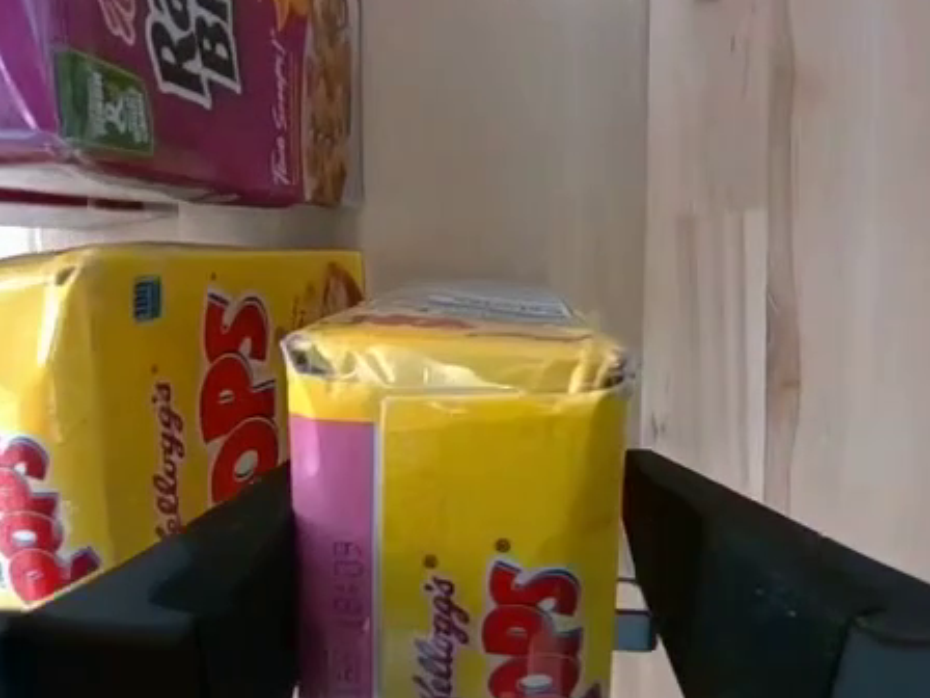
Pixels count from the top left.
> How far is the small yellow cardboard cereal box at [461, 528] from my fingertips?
3.5 centimetres.
